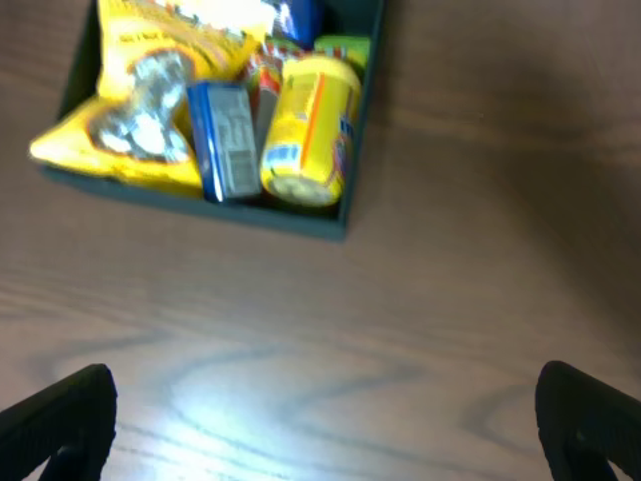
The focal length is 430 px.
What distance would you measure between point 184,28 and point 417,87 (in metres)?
0.184

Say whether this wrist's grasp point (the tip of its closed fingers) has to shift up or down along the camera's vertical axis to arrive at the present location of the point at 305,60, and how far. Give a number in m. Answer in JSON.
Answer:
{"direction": "up", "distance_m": 0.155}

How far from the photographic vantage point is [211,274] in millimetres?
340

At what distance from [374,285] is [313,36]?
0.187 m

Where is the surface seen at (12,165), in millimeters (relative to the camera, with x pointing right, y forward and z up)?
(-255, 355, 62)

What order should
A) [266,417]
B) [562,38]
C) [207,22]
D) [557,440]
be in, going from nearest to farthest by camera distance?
[557,440]
[207,22]
[266,417]
[562,38]

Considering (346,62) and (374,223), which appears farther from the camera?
(374,223)

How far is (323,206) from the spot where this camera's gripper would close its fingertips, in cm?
20.3

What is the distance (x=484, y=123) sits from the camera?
0.350 meters

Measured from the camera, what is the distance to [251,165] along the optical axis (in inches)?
11.35

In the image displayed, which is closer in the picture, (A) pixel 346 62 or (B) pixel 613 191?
(A) pixel 346 62

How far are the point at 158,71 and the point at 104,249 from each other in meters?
0.150

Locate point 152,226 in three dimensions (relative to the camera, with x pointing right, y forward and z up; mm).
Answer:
(-134, 346, 11)

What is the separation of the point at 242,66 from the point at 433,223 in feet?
0.607

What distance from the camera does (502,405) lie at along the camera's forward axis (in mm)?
321

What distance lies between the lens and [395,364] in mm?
327

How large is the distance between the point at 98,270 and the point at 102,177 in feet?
0.320

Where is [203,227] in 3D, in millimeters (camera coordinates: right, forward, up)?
(-93, 344, 10)

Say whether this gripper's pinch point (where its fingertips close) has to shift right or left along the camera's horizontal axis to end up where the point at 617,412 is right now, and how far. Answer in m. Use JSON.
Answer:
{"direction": "right", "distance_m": 0.050}

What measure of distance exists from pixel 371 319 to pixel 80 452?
0.262 m

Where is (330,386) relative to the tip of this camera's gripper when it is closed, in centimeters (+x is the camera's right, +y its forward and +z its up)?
(0.8, 23.1, -7.6)

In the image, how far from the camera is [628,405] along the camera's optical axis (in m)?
0.073

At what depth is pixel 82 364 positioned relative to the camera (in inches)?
13.13

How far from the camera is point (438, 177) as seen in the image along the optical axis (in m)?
0.345

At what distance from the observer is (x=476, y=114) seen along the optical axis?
351 mm

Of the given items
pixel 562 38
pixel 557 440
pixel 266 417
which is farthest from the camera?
pixel 562 38
